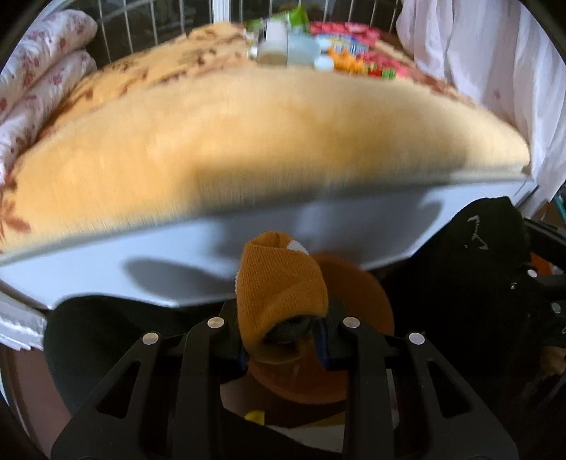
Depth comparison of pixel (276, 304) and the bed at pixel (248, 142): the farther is the bed at pixel (248, 142).
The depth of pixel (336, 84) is 162 mm.
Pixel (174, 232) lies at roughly 221 mm from the camera.
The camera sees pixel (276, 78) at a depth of 166 mm.
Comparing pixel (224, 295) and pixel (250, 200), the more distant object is pixel (224, 295).
